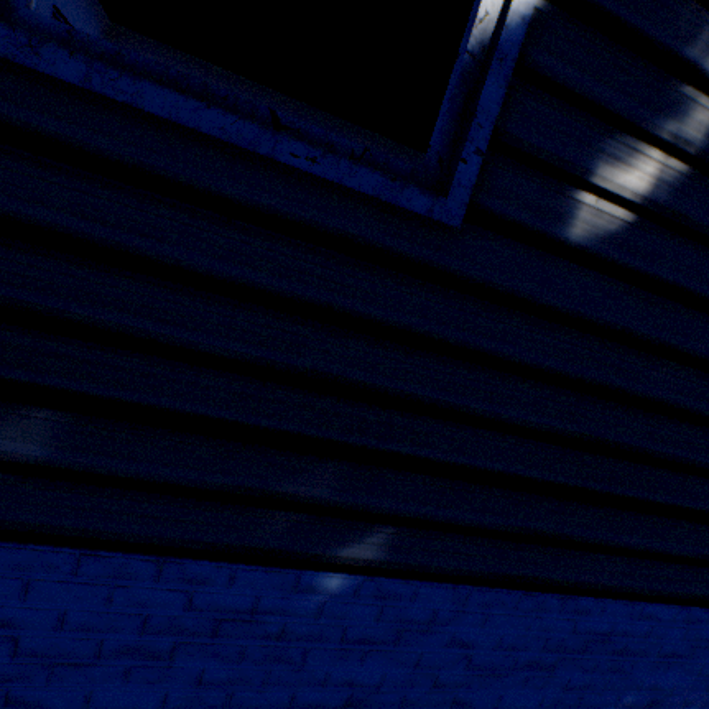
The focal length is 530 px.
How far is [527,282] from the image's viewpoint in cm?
136

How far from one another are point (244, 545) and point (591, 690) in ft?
4.79

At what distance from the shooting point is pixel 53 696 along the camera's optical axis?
1.34 meters

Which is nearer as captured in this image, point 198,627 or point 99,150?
point 99,150

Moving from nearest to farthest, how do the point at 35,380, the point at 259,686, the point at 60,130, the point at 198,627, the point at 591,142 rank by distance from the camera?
the point at 60,130 < the point at 35,380 < the point at 591,142 < the point at 198,627 < the point at 259,686

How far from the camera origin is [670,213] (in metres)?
1.40

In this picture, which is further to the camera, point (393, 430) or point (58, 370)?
point (393, 430)

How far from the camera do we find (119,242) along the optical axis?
1.12 m

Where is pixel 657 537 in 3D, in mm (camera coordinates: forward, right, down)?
(1714, 1039, 626)

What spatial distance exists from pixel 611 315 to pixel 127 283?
1.23 m

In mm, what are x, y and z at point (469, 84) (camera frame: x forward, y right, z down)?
(1238, 271, -624)

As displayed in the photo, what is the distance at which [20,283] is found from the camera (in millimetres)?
1101

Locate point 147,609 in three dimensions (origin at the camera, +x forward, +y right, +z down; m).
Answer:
(1.34, -0.52, 0.65)

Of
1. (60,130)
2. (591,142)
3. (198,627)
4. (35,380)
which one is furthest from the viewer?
(198,627)

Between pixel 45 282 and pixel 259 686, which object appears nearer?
pixel 45 282

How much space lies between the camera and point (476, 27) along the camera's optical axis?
1.21 m

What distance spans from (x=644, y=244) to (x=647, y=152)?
9.2 inches

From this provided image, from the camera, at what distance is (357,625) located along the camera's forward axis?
151 centimetres

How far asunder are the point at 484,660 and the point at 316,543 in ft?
2.54

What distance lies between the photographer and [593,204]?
1.34 metres

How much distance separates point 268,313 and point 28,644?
0.99 metres

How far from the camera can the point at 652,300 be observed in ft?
4.80

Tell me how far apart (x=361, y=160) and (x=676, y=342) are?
1075 millimetres
